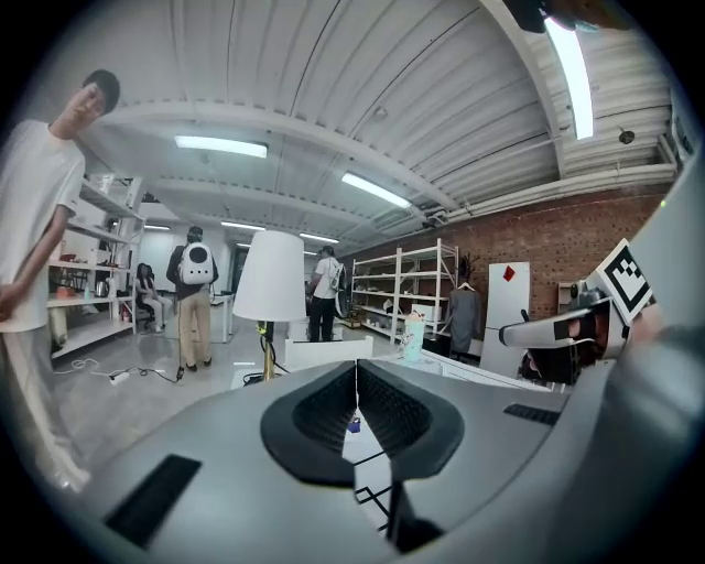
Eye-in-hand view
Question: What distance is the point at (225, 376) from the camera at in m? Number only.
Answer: 1.38

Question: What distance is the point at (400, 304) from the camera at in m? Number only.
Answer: 3.82

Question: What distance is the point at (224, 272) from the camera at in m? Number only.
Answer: 4.48

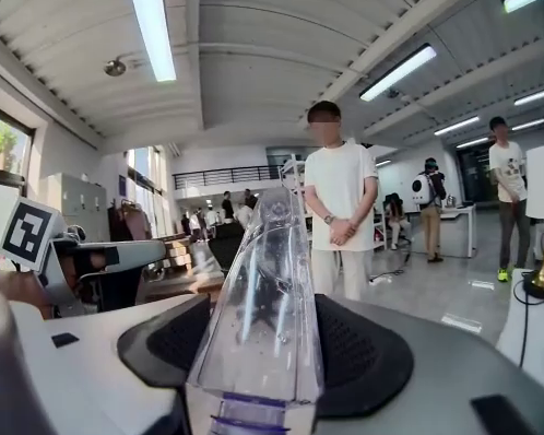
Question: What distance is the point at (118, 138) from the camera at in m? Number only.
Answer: 2.01

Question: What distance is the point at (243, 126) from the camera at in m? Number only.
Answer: 2.77

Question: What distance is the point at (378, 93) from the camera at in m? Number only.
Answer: 1.72

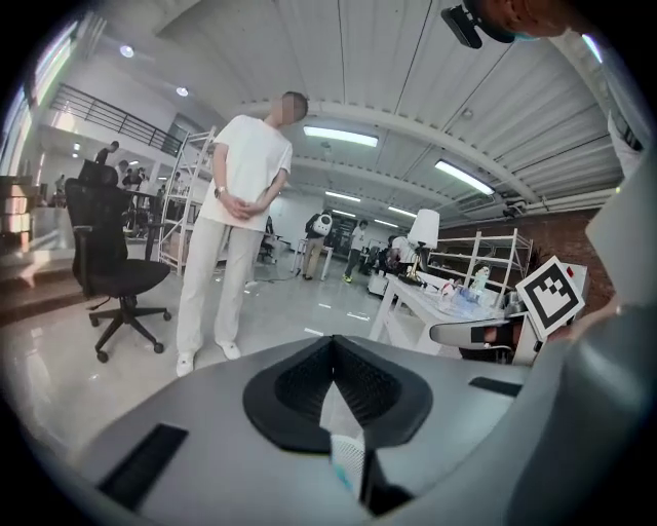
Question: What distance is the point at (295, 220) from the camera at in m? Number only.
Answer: 5.44

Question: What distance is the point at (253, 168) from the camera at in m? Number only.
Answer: 0.68

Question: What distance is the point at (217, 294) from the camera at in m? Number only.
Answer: 1.53

